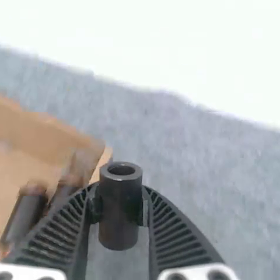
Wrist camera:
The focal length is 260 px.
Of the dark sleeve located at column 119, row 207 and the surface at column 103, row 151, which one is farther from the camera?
The surface at column 103, row 151 is further away.
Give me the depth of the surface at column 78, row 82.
It's 31.4cm away.
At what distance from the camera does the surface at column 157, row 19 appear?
30.5cm, roughly.
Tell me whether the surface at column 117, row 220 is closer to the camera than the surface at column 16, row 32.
yes
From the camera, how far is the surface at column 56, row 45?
It's about 32.6cm away.
